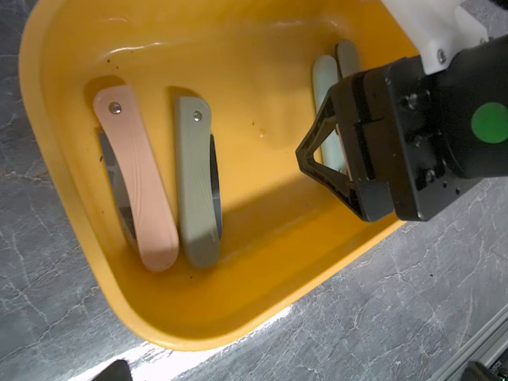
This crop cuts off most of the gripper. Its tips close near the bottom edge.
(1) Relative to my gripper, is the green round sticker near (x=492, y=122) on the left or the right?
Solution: right
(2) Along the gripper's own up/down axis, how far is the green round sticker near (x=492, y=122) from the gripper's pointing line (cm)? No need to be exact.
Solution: 5 centimeters up
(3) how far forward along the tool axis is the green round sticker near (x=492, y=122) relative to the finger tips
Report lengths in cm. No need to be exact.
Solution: about 6 centimeters
